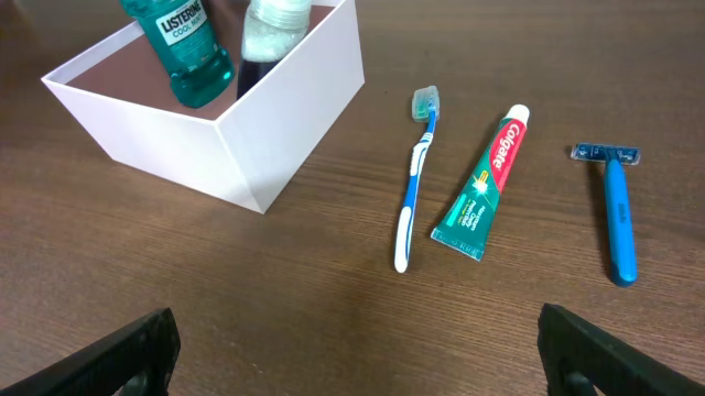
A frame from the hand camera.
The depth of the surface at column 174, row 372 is 21 cm.
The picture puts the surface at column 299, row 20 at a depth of 27 cm.
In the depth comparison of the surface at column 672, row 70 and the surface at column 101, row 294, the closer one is the surface at column 101, row 294.
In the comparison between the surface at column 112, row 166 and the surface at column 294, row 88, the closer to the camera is the surface at column 294, row 88.
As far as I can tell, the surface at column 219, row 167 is 26 cm from the camera.
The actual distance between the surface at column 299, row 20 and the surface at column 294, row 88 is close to 5 cm.
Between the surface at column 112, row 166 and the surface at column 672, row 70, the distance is 54 cm.
